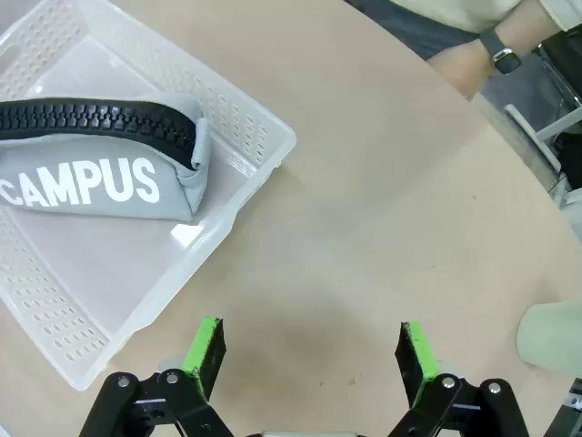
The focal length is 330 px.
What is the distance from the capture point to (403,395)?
0.23 meters

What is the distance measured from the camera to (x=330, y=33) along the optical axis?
11.16 inches

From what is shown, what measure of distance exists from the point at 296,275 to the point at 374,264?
60 millimetres

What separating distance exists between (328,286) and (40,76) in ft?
1.13

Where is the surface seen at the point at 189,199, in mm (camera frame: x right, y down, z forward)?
(-66, -20, 222)

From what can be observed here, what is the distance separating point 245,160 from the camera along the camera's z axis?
250 millimetres

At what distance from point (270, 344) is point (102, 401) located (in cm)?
16.7

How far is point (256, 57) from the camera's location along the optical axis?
281mm

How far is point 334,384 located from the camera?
0.758 ft

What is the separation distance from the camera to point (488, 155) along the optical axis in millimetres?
260

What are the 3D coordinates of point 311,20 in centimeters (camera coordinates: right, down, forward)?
(2.5, -20.8, 28.7)

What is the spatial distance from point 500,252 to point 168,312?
0.914 ft

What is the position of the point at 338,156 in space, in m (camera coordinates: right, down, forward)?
(0.042, -0.059, 0.261)

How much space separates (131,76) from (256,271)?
208 mm

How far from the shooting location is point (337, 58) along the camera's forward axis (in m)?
0.28

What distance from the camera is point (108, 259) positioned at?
251mm

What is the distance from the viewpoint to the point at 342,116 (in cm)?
26.8

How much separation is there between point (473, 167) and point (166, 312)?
28.5 centimetres
